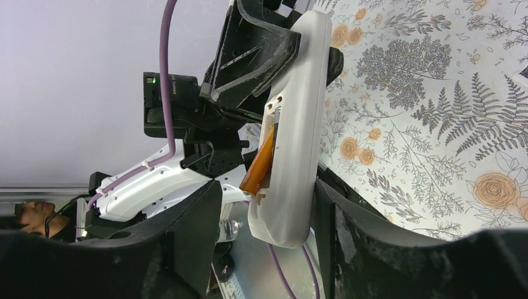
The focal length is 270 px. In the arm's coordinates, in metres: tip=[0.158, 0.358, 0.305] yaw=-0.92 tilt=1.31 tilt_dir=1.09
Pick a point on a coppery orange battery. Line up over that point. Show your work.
Coppery orange battery: at (249, 185)
Going straight down, the gripper lands at: (265, 185)
Error right in the picture ≈ 0.000 m
Error up in the picture ≈ 0.000 m
Picture right, in the arm's axes = (cos(yaw), sin(yaw)) = (cos(-0.92), sin(-0.92)) = (0.606, -0.796)
Picture up, in the arm's axes = (-sin(yaw), cos(yaw)) = (0.796, 0.606)
Move = error right × picture right + error up × picture up = 0.000 × (0.606, -0.796) + 0.000 × (0.796, 0.606) = (0.000, 0.000) m
New position = tip + move = (0.158, 0.358) + (0.000, 0.000) = (0.158, 0.358) m
Distance to move = √(0.000² + 0.000²) = 0.000 m
Lined up already (within 0.02 m)? 0.000 < 0.02, so yes
